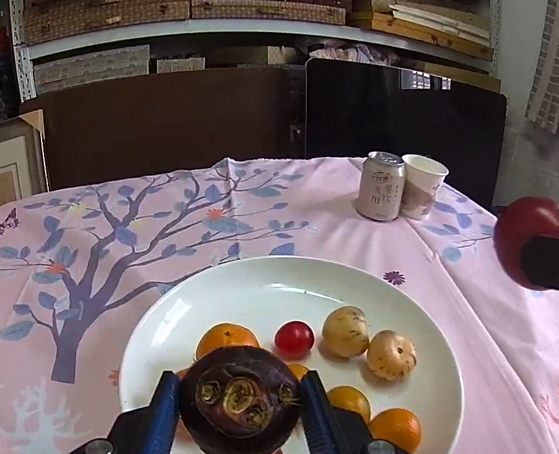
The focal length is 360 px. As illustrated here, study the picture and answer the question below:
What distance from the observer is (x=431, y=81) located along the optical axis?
1.21 metres

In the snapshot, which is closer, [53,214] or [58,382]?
[58,382]

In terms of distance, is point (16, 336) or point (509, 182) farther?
point (509, 182)

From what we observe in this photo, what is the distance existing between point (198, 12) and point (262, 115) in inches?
16.51

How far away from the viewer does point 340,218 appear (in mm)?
511

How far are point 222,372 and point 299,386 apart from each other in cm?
2.6

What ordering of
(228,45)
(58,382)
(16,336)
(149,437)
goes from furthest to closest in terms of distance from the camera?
(228,45) > (16,336) > (58,382) > (149,437)

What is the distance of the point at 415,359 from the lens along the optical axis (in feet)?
0.82

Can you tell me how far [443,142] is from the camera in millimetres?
1323

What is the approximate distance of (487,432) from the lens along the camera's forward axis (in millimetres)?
223

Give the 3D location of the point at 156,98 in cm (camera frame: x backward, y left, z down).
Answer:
(-105.9, 37.7, -42.6)

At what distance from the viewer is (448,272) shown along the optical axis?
0.41 metres

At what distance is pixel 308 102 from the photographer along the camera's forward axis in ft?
3.73

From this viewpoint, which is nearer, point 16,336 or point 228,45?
point 16,336

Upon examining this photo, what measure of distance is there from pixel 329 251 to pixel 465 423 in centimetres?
25.5

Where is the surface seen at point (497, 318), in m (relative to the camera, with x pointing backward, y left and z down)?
(-0.340, -0.245, 0.088)

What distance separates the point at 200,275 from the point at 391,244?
260 millimetres

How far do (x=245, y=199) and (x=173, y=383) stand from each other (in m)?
0.45

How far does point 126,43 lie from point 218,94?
1.206 feet

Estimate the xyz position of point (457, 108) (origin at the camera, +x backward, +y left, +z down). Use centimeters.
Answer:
(-128.7, -72.1, -50.4)

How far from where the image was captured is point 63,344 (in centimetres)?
27.1

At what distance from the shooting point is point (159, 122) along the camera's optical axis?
1.09 metres

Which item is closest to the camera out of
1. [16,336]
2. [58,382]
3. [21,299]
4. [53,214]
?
[58,382]
